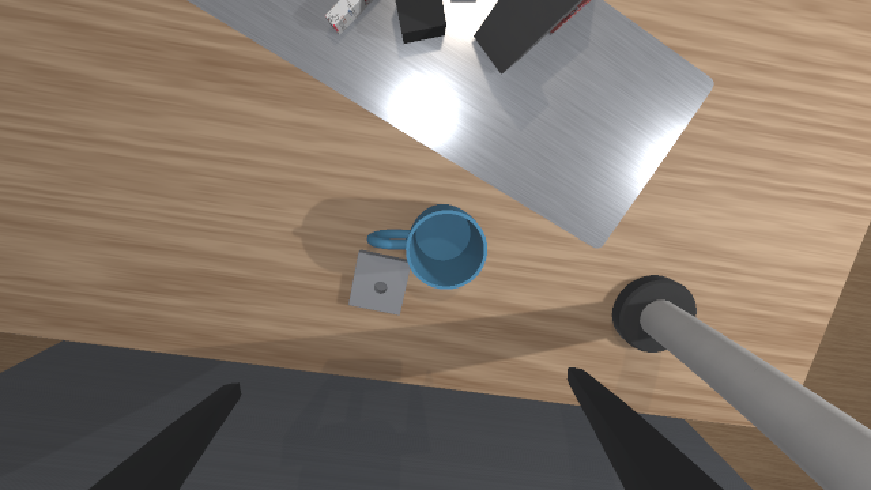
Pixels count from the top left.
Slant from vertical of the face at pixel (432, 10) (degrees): 90 degrees
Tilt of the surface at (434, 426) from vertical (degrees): 0 degrees
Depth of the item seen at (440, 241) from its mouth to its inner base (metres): 0.077 metres
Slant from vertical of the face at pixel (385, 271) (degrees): 90 degrees
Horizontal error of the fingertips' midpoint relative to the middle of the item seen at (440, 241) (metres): 0.032 metres
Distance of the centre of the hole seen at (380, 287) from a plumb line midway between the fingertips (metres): 0.090 metres
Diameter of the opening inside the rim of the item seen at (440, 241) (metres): 0.068 metres
